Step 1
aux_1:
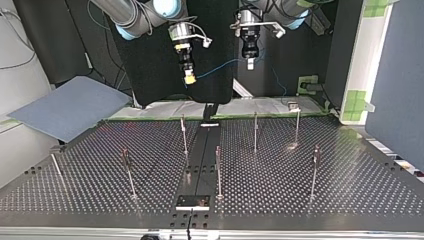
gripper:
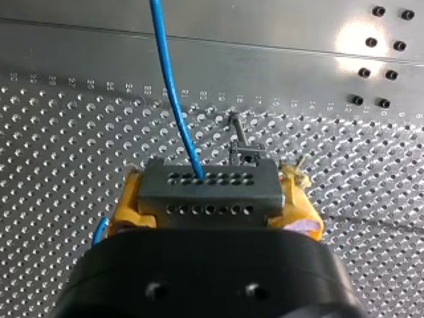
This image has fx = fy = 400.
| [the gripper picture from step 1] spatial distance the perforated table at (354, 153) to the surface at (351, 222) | 0.09 metres |
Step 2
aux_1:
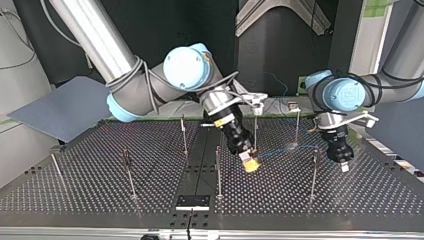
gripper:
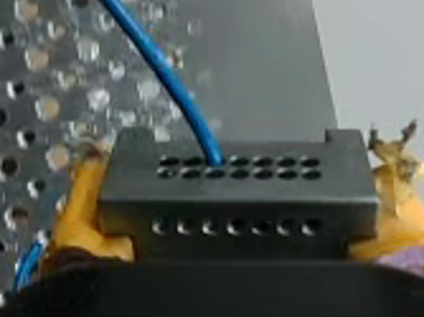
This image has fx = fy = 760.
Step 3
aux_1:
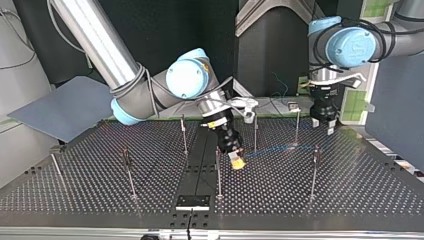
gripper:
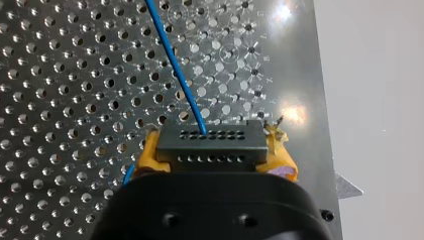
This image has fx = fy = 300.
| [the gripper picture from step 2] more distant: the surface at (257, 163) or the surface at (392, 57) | the surface at (392, 57) |
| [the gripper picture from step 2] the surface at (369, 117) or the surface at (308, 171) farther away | the surface at (369, 117) |
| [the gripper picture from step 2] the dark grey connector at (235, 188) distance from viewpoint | 0.12 metres |
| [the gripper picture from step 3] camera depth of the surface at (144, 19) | 0.27 metres |
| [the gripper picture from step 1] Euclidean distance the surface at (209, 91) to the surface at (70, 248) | 0.26 metres |
